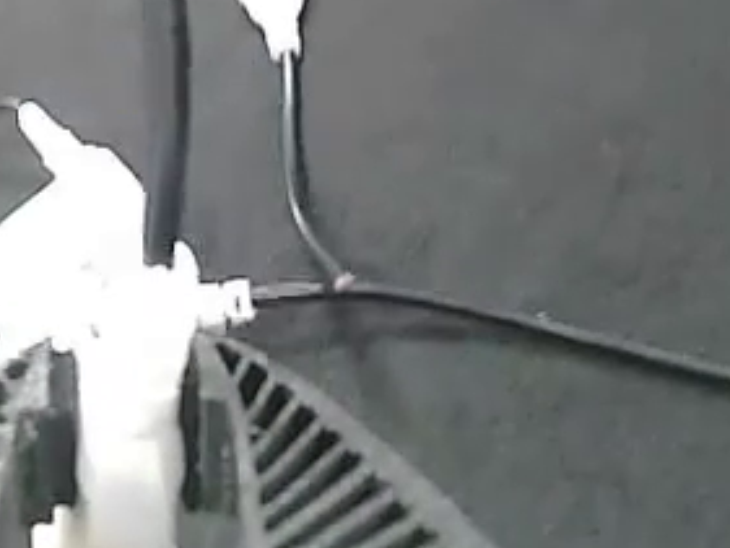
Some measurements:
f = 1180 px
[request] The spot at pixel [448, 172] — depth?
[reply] roughly 0.322 m
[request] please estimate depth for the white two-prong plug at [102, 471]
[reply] roughly 0.120 m
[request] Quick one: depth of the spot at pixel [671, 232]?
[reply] roughly 0.293 m
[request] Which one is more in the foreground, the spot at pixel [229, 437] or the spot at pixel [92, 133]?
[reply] the spot at pixel [229, 437]
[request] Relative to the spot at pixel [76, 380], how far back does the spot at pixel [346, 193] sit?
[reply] roughly 0.204 m
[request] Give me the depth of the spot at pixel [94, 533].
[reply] roughly 0.122 m
